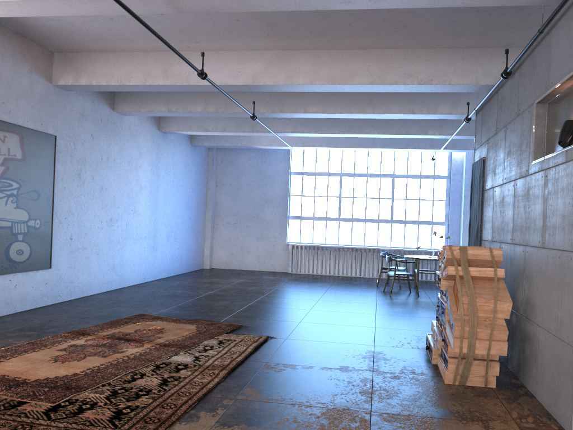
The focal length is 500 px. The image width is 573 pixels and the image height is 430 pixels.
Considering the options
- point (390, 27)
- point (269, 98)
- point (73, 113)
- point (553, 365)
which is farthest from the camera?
point (269, 98)

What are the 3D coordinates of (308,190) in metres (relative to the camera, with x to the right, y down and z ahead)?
(0.03, -1.05, 14.74)

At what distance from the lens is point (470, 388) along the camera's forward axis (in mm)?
4572

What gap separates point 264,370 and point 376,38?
450cm

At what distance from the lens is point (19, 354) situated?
5.01 m

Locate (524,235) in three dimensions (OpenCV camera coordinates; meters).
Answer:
(2.17, 0.10, 4.95)

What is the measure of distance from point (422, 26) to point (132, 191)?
6865mm

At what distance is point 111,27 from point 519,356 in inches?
252

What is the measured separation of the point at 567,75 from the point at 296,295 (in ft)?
22.8

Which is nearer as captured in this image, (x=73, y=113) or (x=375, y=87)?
(x=375, y=87)

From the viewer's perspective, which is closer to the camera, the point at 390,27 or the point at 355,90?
the point at 390,27

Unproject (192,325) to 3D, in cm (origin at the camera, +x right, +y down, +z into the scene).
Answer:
(-155, 134, 665)

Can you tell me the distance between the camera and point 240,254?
14917 millimetres

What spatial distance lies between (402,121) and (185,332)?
6788mm

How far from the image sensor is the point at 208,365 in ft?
16.0

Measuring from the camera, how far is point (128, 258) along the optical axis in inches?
407

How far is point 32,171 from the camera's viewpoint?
7375 mm

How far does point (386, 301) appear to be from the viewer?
9.73 metres

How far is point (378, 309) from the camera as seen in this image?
28.6 ft

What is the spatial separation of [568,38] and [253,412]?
386 centimetres

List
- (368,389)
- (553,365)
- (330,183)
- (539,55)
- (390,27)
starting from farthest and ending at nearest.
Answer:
1. (330,183)
2. (390,27)
3. (539,55)
4. (368,389)
5. (553,365)

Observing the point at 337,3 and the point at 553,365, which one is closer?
the point at 553,365

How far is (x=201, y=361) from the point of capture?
502 cm
